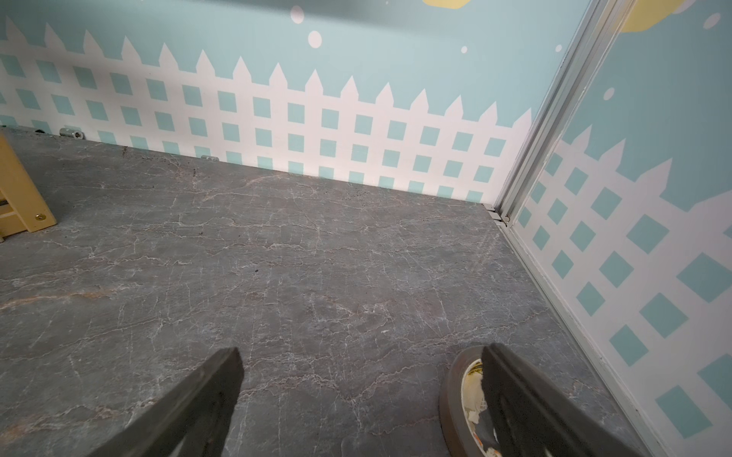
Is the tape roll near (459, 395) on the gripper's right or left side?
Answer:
right
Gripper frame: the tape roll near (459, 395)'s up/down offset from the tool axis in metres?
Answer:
down: 0.10
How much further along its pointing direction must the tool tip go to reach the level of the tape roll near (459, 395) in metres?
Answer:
0.05
